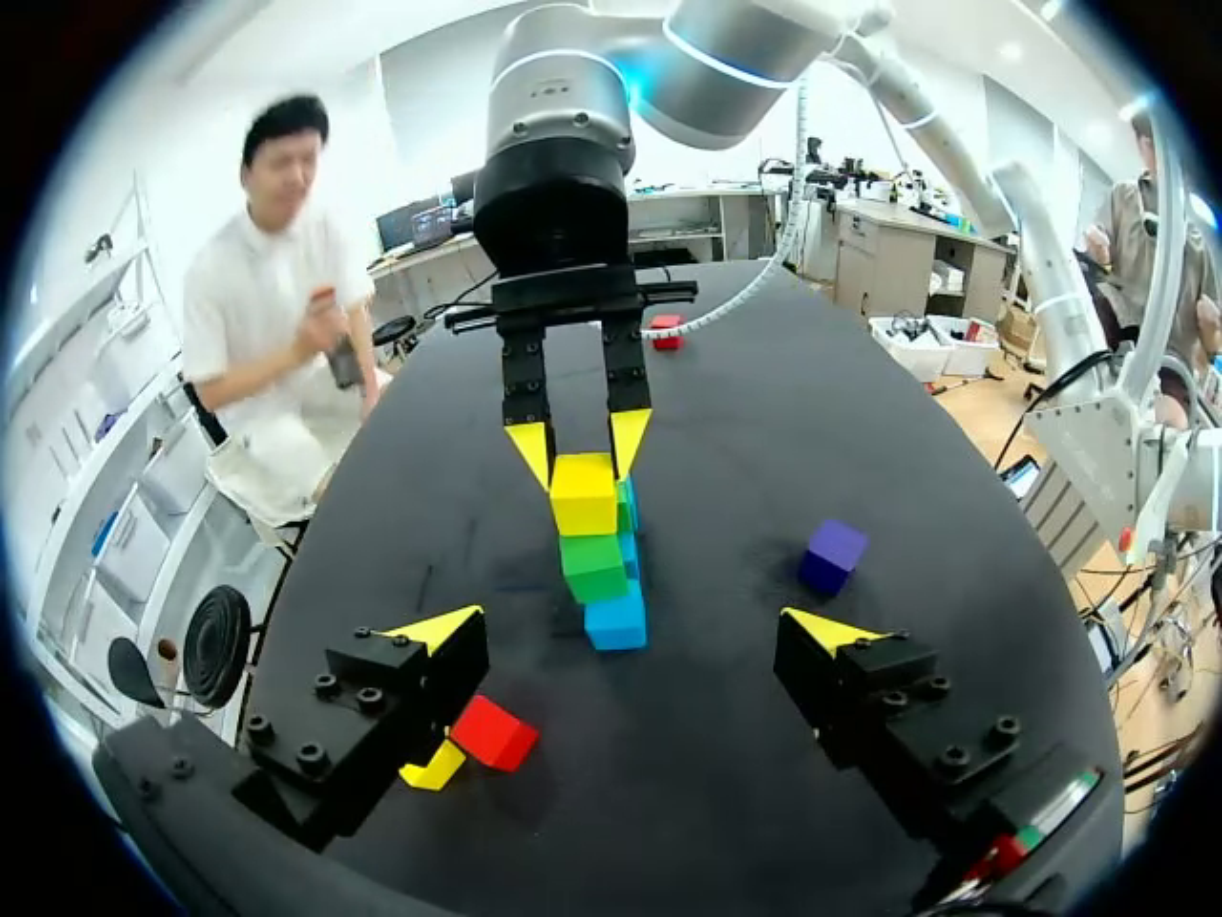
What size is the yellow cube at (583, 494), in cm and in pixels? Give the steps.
Real span ≈ 4.1 cm
Endpoints: (583, 455), (583, 535)
Apparent span = 535 - 455 = 80 px
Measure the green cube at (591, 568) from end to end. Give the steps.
Real span ≈ 3.0 cm
Endpoints: (564, 571), (623, 565)
Apparent span = sqrt((623 - 564)^2 + (571 - 565)^2) = 59 px
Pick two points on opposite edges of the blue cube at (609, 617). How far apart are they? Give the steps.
Real span ≈ 3.3 cm
Endpoints: (584, 620), (645, 614)
Apparent span = sqrt((645 - 584)^2 + (620 - 614)^2) = 61 px
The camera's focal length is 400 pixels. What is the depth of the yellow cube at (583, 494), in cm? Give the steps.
Distance = focal length * real span / apparent span = 400 * 4.1 / 80 = 20.5 cm
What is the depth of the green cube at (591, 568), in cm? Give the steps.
Distance = focal length * real span / apparent span = 400 * 3.0 / 59 = 20.3 cm
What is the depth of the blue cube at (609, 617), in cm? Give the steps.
Distance = focal length * real span / apparent span = 400 * 3.3 / 61 = 21.6 cm
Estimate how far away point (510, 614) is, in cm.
24.4
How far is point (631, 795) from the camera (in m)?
0.156
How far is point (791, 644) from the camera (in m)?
0.095
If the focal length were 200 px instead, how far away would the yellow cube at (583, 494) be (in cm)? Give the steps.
Distance = focal length * real span / apparent span = 200 * 4.1 / 80 = 10.2 cm
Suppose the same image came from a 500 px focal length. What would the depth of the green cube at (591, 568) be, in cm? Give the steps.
Distance = focal length * real span / apparent span = 500 * 3.0 / 59 = 25.4 cm
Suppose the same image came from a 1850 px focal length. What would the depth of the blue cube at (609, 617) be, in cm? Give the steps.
Distance = focal length * real span / apparent span = 1850 * 3.3 / 61 = 100.1 cm
